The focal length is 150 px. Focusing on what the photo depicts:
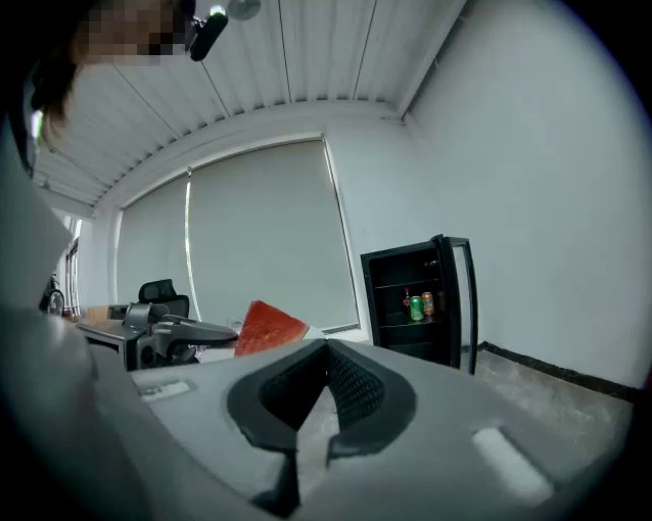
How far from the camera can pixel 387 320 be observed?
0.835 m

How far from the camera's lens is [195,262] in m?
1.395

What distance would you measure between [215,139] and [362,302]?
96.89 inches

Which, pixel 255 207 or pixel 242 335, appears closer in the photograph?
pixel 242 335

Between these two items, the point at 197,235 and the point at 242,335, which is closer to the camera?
the point at 242,335

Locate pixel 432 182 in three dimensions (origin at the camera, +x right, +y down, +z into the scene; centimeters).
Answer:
(117.4, -86.3, 139.5)

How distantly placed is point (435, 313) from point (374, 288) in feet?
1.255

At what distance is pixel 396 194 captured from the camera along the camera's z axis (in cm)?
134.6

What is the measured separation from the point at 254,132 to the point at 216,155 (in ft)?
1.844

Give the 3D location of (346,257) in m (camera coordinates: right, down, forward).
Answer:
(0.200, -0.024, 1.461)

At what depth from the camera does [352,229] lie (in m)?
1.276

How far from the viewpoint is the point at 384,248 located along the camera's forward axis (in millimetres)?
1274

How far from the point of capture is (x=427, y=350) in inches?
32.21

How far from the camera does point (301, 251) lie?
1447mm

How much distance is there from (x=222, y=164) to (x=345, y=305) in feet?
7.059

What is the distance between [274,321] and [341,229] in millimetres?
1394

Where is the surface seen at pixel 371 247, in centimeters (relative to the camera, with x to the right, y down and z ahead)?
(38.3, -10.8, 126.6)

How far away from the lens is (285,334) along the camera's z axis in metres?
0.162

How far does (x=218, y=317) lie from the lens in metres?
1.356

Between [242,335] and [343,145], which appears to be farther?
[343,145]

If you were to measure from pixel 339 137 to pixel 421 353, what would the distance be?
2078 mm
